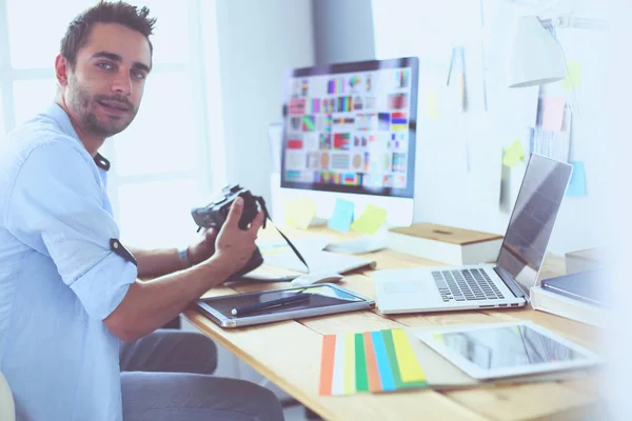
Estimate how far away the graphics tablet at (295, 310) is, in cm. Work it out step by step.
Endpoints: (204, 314), (361, 295)
Physical span ≈ 29.9 cm
Apparent span = √((361 − 204)² + (314 − 295)²) = 158 px
Focal length ≈ 700 px
Depth = focal length × physical span / apparent span = 700 × 29.9 / 158 = 132.5 cm
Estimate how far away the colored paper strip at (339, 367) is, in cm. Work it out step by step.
Endpoints: (339, 333), (337, 395)
Physical span ≈ 8.8 cm
Apparent span = √((339 − 337)² + (395 − 333)²) = 62 px
Depth = focal length × physical span / apparent span = 700 × 8.8 / 62 = 99.4 cm
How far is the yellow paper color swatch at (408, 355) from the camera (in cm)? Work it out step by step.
Endpoints: (392, 329), (415, 382)
Physical span ≈ 8.2 cm
Apparent span = √((415 − 392)² + (382 − 329)²) = 58 px
Depth = focal length × physical span / apparent span = 700 × 8.2 / 58 = 99.0 cm
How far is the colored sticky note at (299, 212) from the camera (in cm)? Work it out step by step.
Endpoints: (283, 213), (316, 213)
Physical span ≈ 10.0 cm
Apparent span = 316 − 283 = 33 px
Depth = focal length × physical span / apparent span = 700 × 10.0 / 33 = 212.1 cm
